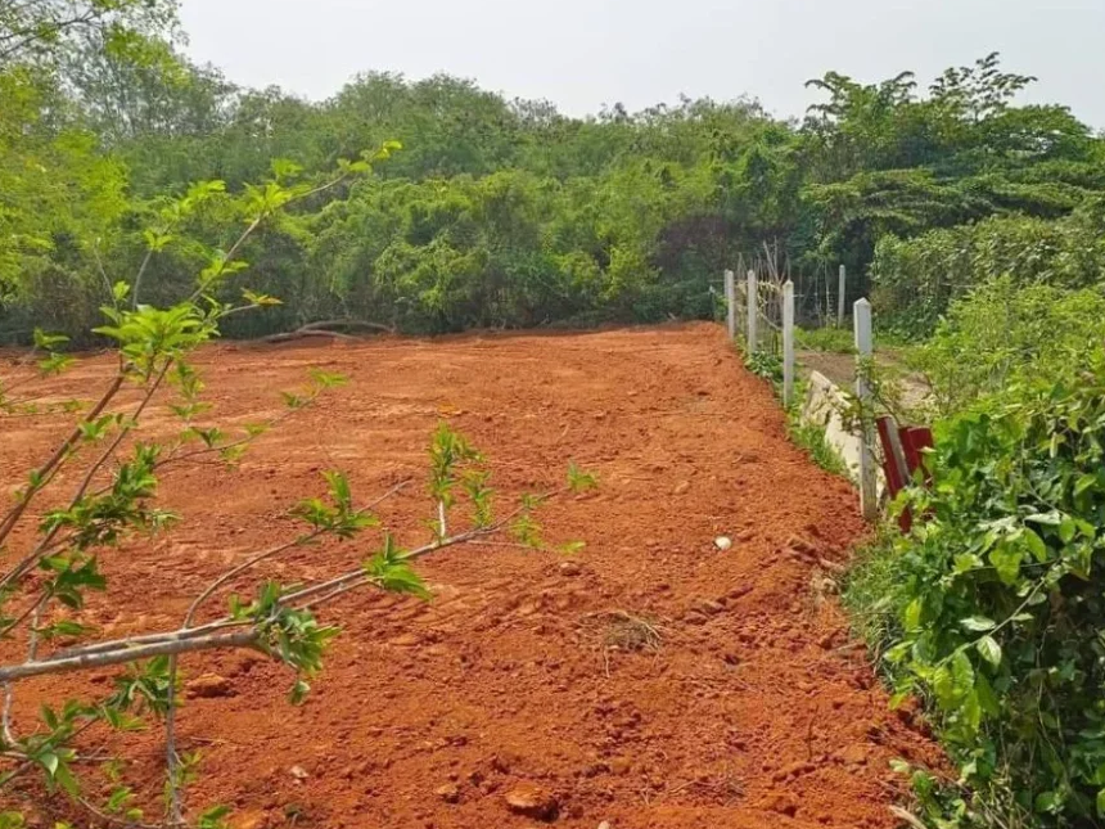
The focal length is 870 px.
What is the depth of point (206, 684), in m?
3.209
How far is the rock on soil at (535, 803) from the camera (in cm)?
252.1
